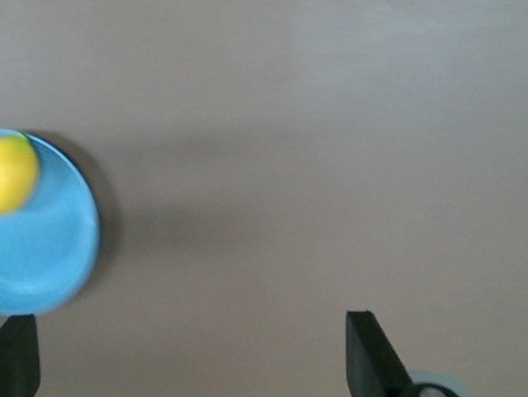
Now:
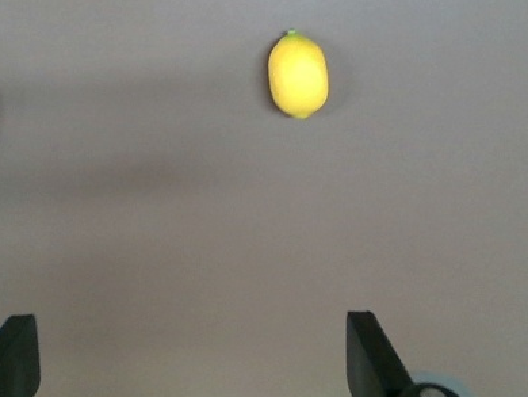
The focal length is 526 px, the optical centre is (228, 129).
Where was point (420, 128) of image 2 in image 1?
out of view
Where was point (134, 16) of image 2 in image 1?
[274, 125]
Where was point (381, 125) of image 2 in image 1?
out of view
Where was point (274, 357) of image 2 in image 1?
out of view
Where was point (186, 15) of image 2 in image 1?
[331, 122]
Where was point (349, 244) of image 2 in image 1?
out of view
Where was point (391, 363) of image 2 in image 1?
on the gripper
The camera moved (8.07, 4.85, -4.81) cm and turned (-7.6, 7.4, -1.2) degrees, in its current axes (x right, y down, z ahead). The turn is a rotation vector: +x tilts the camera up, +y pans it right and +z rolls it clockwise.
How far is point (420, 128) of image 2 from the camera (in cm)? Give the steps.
Same point in image 1: out of view, so can't triangulate
Depth ≈ 58.9 cm
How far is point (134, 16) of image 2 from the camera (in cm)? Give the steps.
Same point in image 1: (274, 125)
Lens distortion: small
With the camera's turn undone = (274, 125) rotated by (7.6, -7.4, 1.2) degrees = (207, 55)
Disparity in x = 207 − 134 = 73 px
Pixels from centre = 207 − 228 = -21 px
Depth = (focal length × move right − pixels from centre × move ahead) ÷ disparity = (526 × 8.07 − (-21) × (-4.81)) ÷ 73 = (4244.82 − 101.01) ÷ 73 = 4143.81 ÷ 73 = 56.8 cm
